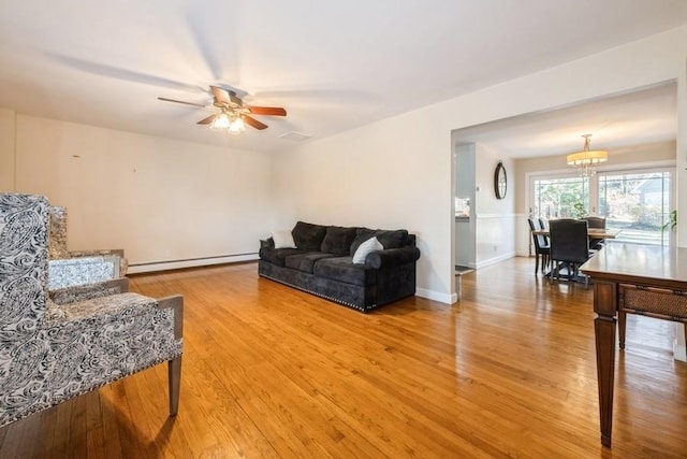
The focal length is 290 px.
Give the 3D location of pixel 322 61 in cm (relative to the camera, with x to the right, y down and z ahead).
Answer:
(-19, -154, 269)

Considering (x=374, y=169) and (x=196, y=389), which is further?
(x=374, y=169)

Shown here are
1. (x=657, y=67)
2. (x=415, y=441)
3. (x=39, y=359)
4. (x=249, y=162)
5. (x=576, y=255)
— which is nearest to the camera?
(x=39, y=359)

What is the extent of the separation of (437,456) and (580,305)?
10.5ft

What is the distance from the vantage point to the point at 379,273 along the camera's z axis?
3.46 metres

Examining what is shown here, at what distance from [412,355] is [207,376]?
154 centimetres

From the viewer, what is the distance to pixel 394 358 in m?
2.30

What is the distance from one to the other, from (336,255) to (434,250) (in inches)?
57.1

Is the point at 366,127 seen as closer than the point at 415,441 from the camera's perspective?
No

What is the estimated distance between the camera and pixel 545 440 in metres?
1.47

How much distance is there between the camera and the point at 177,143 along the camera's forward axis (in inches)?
222

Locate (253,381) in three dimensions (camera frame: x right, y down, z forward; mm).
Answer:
(-615, 1038, 2006)

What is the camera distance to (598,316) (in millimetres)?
1436

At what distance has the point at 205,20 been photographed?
2.12m

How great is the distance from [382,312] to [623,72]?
308 centimetres

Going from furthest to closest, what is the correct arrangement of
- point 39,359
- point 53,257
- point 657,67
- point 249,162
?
point 249,162
point 53,257
point 657,67
point 39,359

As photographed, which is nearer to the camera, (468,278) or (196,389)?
(196,389)

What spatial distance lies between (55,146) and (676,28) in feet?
24.0

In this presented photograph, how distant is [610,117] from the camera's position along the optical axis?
13.5 feet

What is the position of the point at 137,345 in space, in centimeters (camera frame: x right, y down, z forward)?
(-102, 58, 145)

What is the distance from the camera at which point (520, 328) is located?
2.87m

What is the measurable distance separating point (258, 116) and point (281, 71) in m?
1.56

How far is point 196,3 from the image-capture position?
1943mm
